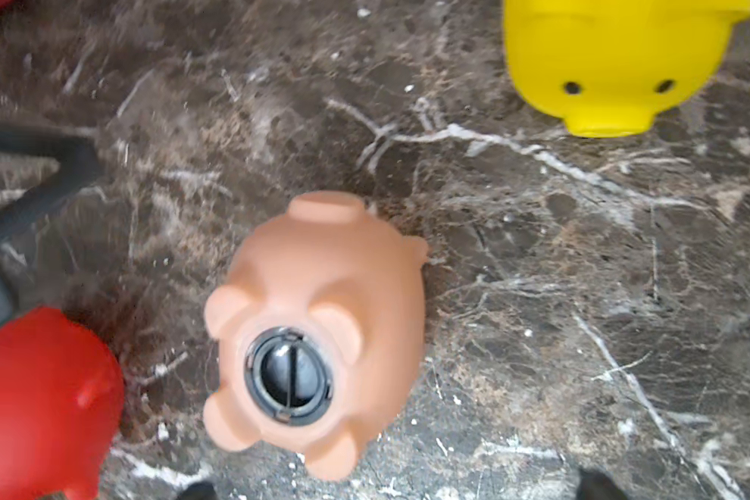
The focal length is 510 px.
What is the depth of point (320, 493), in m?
0.32
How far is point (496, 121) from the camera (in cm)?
30.4
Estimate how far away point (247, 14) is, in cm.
35.0
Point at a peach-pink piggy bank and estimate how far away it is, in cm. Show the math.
Pixel: (317, 313)
Edge pixels: (209, 297), (420, 363)
Apparent size = sqrt((420 - 209)^2 + (363 - 297)^2) = 221 px
Real size: about 10.1 cm
Distance from the camera = focal length * real size / apparent size = 510 * 10.1 / 221 = 23.3 cm
